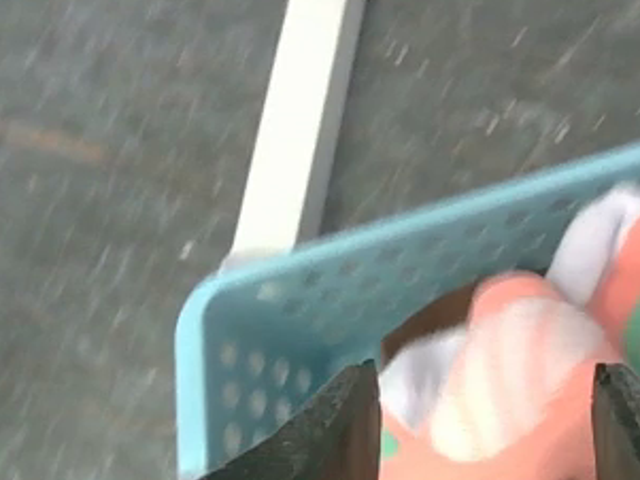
Tell me the distance between the camera and the spot at pixel (628,406). (in inches) Just the number.
Answer:
4.5
How far off is the spot at pixel (307,86) from whoever took this picture? (in inches) Just the number.
Answer:
16.4
What's the z-distance of the spot at pixel (360,166) from the camera? (in inches) Just the number.
Answer:
16.2
Which has the larger depth value, the spot at pixel (194,391) or the spot at pixel (424,60)?
Answer:
spot at pixel (424,60)
